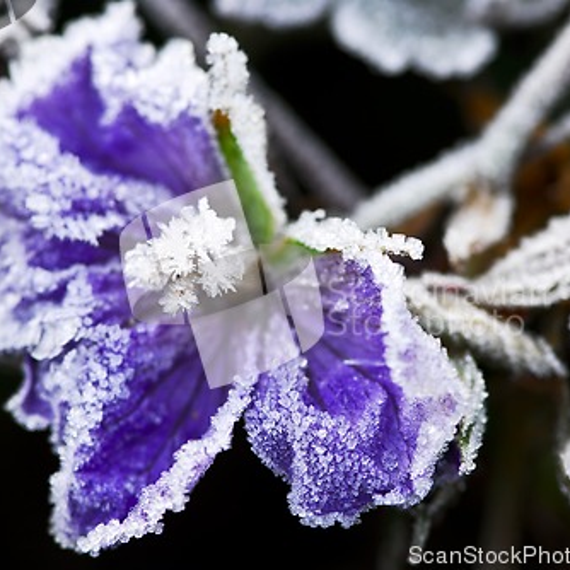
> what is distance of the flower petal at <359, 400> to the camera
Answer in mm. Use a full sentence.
The camera sees the flower petal at <359, 400> at a depth of 129 mm.
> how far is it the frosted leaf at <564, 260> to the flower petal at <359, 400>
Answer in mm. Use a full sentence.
The segment joining the frosted leaf at <564, 260> and the flower petal at <359, 400> has a length of 21 mm.
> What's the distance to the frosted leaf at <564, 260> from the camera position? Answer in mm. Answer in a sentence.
The distance between the camera and the frosted leaf at <564, 260> comes out to 141 mm.
